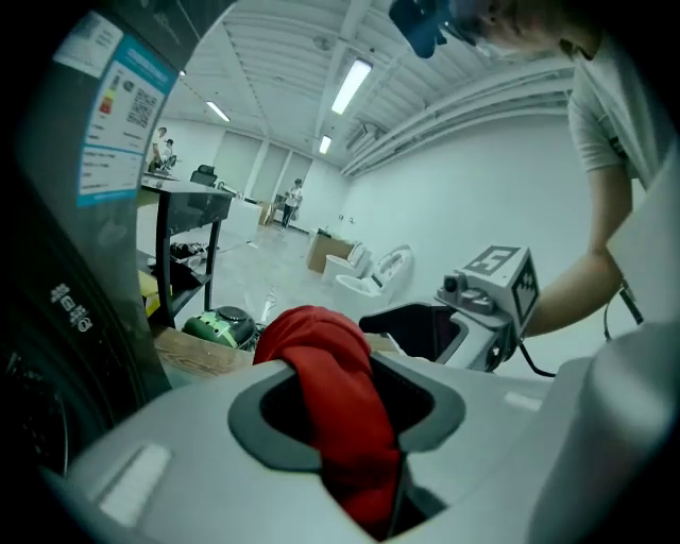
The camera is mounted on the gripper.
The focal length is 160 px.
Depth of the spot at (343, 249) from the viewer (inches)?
Roughly 100.3 in.
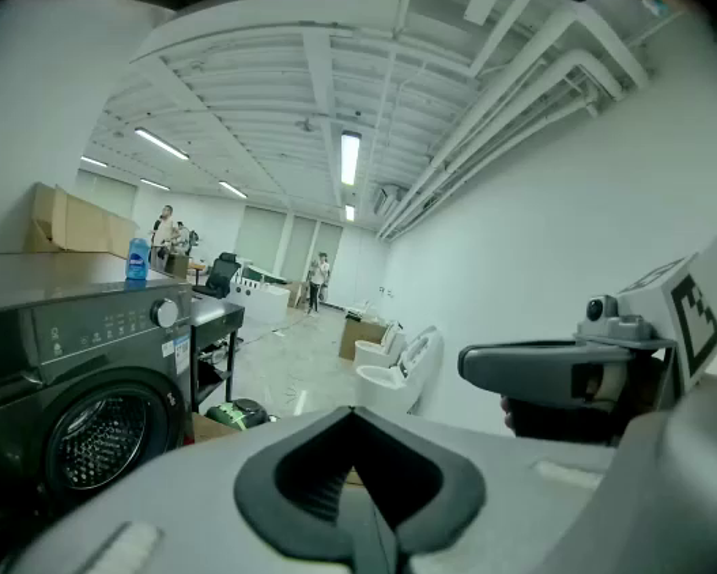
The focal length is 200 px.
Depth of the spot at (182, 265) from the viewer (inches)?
Roughly 132.7 in.
